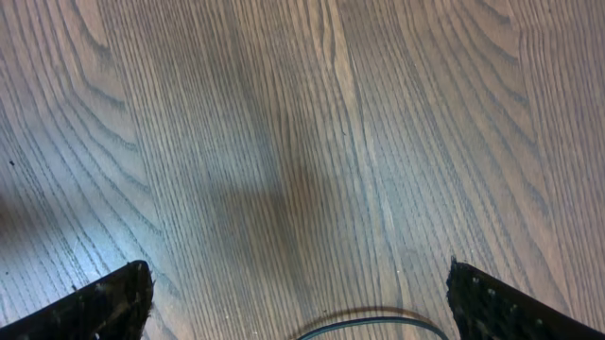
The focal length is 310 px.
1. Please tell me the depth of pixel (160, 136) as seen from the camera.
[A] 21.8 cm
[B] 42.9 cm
A
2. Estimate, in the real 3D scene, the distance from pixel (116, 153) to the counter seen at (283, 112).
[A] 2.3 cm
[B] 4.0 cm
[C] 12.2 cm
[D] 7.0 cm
C
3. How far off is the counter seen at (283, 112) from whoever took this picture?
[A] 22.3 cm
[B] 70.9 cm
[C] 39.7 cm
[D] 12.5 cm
A
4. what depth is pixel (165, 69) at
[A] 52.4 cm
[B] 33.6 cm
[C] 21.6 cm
C
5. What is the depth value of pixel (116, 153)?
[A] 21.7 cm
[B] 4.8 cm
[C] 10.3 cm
A
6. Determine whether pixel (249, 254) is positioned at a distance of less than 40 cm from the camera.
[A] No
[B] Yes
B
